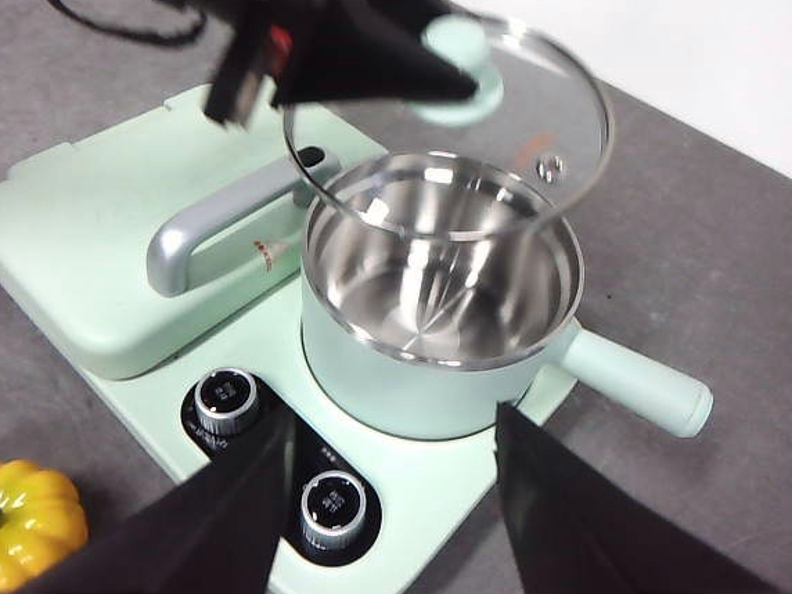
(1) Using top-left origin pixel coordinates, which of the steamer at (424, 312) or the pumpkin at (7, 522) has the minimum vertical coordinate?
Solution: the steamer
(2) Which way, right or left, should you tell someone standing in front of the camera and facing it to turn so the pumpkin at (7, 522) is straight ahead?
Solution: right
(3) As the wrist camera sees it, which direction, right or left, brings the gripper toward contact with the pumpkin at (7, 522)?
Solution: left
